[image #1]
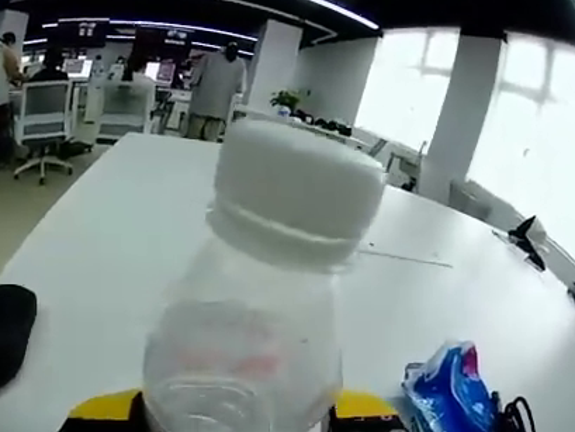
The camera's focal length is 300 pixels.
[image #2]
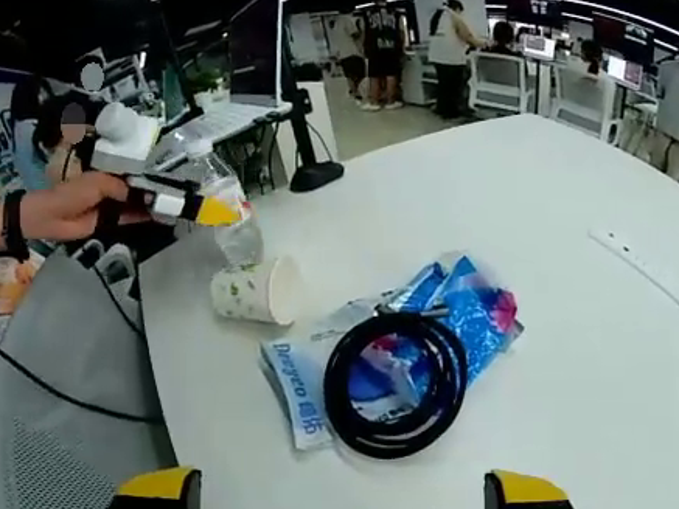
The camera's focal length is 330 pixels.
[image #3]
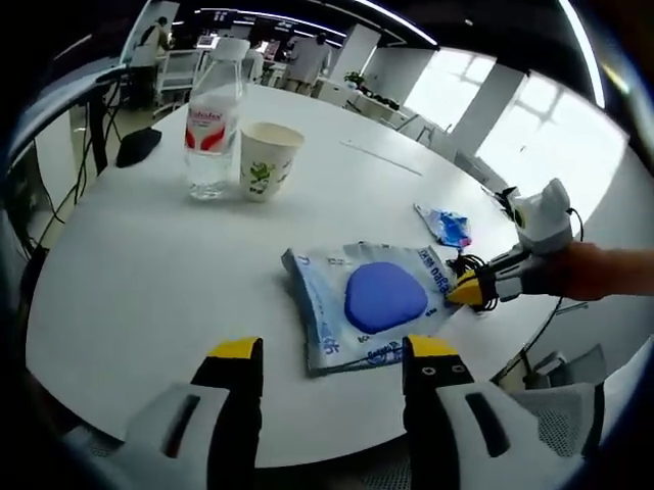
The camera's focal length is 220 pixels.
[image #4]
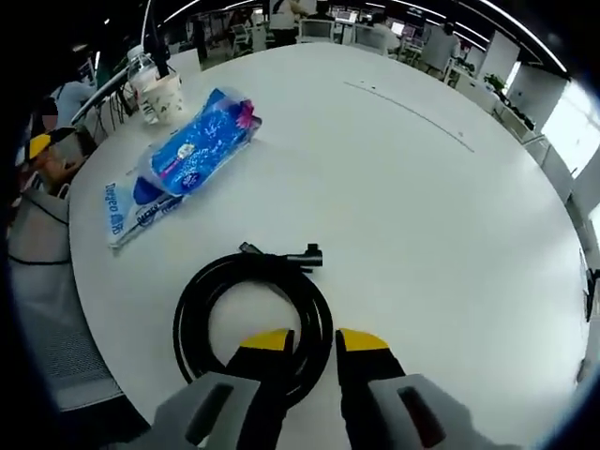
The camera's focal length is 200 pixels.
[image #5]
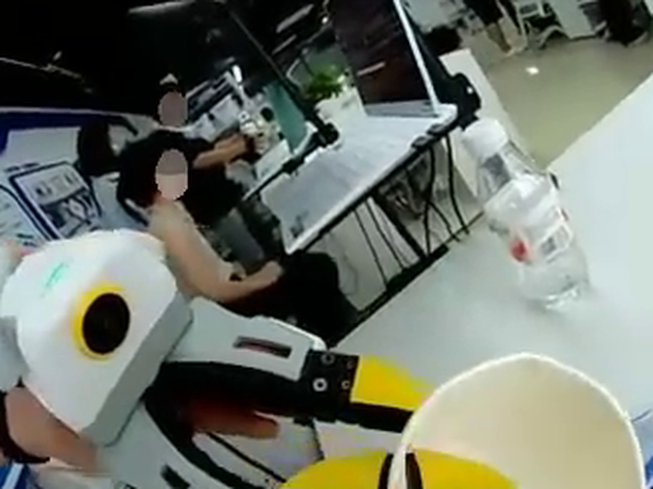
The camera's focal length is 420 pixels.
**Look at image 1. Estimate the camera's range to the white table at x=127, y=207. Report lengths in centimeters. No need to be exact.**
37 centimeters

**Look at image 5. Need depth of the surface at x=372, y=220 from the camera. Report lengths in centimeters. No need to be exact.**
183 centimeters

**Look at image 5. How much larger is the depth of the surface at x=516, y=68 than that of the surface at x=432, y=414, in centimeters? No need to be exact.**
353 centimeters

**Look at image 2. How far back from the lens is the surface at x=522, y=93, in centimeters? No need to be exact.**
218 centimeters

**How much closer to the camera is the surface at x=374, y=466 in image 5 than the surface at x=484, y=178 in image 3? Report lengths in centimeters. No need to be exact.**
203 centimeters

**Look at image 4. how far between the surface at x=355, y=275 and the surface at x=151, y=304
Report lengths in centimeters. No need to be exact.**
17 centimeters

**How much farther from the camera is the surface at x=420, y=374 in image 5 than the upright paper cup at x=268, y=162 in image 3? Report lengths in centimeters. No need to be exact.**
18 centimeters

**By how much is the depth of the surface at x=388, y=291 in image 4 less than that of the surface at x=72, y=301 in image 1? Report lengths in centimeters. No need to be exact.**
6 centimeters

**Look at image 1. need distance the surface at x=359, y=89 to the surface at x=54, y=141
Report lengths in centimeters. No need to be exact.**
436 centimeters

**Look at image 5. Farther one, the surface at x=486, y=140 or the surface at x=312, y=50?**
the surface at x=312, y=50

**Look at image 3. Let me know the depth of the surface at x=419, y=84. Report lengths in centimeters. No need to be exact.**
331 centimeters

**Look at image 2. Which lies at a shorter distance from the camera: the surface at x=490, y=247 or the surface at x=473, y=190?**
the surface at x=490, y=247

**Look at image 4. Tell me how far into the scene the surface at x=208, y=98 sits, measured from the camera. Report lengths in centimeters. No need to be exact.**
18 centimeters

